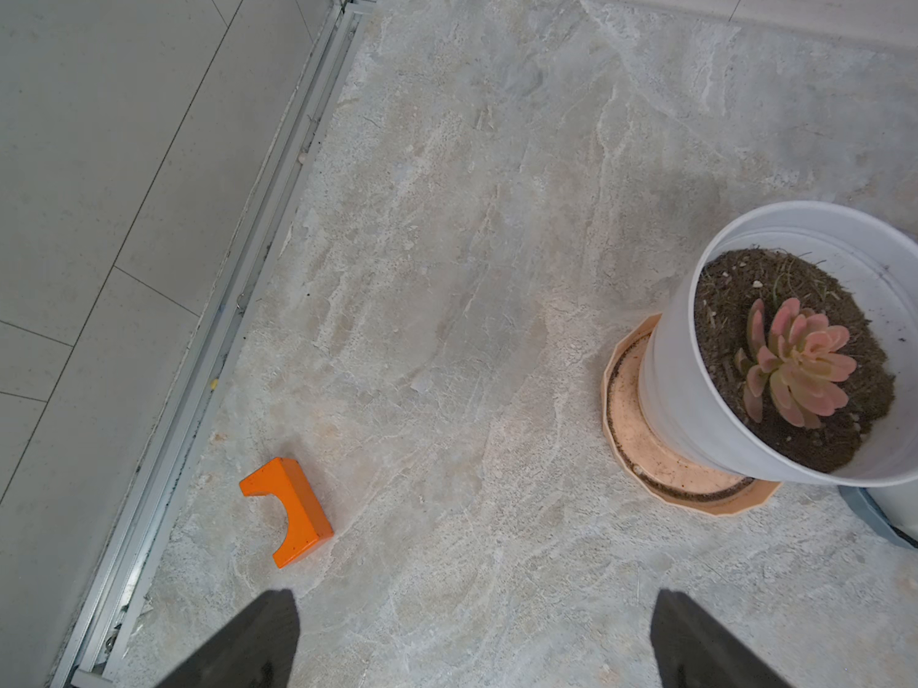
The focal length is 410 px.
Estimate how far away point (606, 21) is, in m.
0.395
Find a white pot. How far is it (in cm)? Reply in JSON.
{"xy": [907, 298], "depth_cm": 20.8}
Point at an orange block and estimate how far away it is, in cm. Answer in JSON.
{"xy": [279, 480], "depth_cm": 26.6}
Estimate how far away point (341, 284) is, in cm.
33.4
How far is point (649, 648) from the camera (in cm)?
26.8
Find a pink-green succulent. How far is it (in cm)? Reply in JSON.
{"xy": [797, 362], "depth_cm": 20.6}
